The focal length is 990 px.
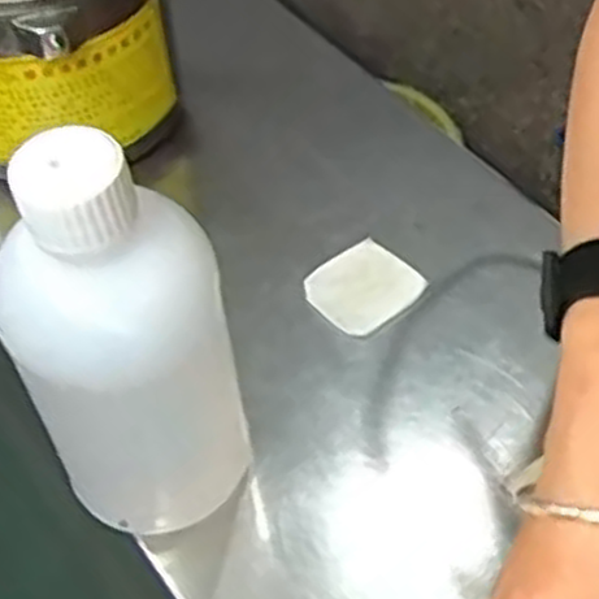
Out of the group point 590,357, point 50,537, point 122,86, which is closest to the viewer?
point 590,357

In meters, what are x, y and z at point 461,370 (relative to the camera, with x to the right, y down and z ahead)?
(0.076, 0.033, 0.455)

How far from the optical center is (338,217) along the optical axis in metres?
0.528

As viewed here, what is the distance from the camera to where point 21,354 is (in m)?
0.328

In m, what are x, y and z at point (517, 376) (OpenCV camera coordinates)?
(0.100, 0.035, 0.447)

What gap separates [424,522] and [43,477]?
0.592 ft

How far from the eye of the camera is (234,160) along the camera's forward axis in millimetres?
571

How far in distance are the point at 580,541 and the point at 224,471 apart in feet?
0.543

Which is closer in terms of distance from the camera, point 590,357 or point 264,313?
point 590,357

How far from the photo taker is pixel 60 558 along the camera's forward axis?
1.463 feet

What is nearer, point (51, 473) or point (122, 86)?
point (51, 473)

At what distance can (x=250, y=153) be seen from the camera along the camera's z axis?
57.5 centimetres

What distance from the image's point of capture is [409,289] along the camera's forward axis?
488 mm

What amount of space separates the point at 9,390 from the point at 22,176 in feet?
0.753

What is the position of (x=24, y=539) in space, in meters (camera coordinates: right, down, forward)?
(-0.122, 0.107, 0.454)

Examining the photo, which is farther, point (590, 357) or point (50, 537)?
point (50, 537)

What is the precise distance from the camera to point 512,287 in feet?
1.590

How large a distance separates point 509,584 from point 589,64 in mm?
182

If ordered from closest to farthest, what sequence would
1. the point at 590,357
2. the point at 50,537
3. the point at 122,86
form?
the point at 590,357 → the point at 50,537 → the point at 122,86

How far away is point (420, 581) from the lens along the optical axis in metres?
0.398

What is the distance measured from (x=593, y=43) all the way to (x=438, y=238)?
0.188 metres

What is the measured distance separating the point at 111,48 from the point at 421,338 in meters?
0.215

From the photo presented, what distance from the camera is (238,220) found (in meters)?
0.530
